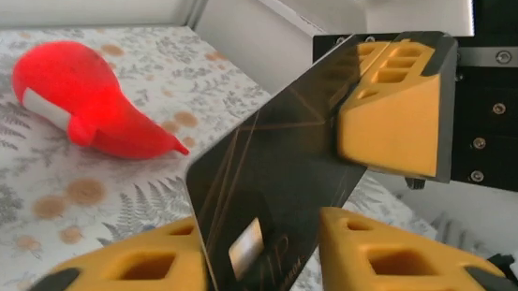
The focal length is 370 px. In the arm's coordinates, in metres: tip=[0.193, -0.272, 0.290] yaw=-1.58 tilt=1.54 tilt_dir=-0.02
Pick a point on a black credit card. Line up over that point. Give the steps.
Black credit card: at (275, 166)
Where the gripper would land: (269, 228)
Gap right in the image: about -0.005 m
Gap up in the image: about 0.003 m
Image right, in the arm's axes = (cos(yaw), sin(yaw)) = (cos(-1.58), sin(-1.58)) = (-0.009, -1.000)
Image up, in the arm's axes = (-sin(yaw), cos(yaw)) = (1.000, -0.009)
Move = gap right * image right + gap up * image up = -0.005 * (-0.009, -1.000) + 0.003 * (1.000, -0.009) = (0.003, 0.005) m
Target = tip + move = (0.193, -0.272) + (0.003, 0.005) = (0.196, -0.267) m
Distance to move = sqrt(0.003^2 + 0.005^2) = 0.006 m
Lined up to begin with (within 0.02 m)? 0.006 < 0.02, so yes
